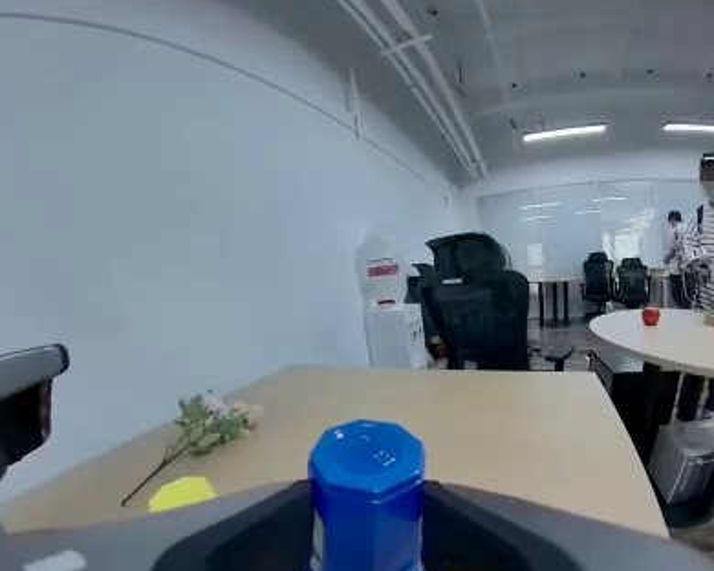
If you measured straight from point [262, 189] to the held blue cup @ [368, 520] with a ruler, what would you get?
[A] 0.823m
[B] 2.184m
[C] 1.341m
[C] 1.341m

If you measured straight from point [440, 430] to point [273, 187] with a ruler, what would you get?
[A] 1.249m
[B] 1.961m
[A] 1.249m

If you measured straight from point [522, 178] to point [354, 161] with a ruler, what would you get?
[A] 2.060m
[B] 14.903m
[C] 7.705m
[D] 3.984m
[D] 3.984m

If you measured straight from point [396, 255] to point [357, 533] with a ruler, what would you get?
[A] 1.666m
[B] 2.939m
[A] 1.666m

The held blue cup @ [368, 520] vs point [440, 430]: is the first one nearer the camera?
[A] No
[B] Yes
[B] Yes

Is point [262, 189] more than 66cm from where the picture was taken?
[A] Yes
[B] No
[A] Yes

